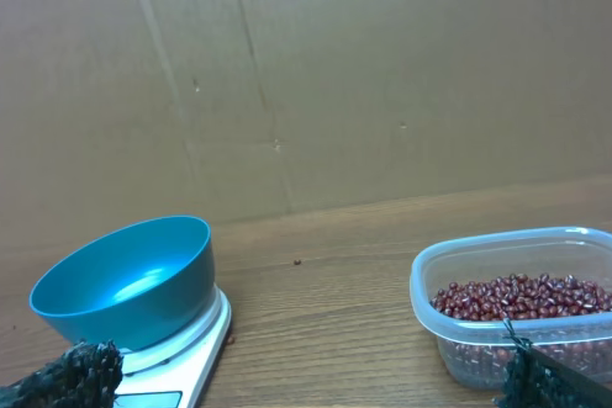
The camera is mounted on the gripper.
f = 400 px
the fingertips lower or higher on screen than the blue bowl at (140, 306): lower
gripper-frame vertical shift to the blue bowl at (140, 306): down 12.4 cm
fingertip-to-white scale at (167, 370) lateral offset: left 13.1 cm
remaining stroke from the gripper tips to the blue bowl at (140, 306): 18.8 cm
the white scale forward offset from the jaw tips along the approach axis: 18.8 cm
